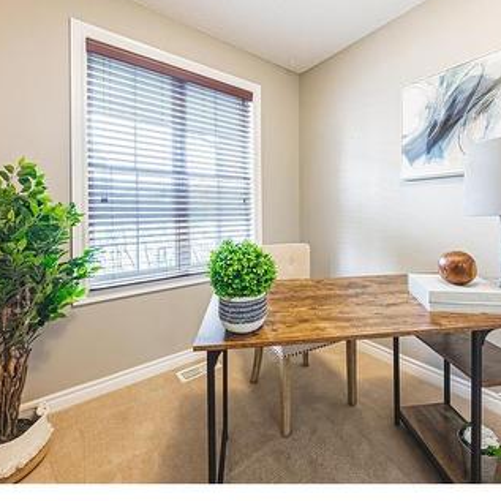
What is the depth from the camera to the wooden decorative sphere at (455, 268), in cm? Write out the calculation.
Opposite edges: (438, 269), (477, 269)
Real size across the view ≈ 14.7 cm
Size in the image = 477 - 438 = 39 px
Focal length ≈ 290 px
Depth = focal length · real size / size in the image = 290 · 14.7 / 39 = 109.3 cm
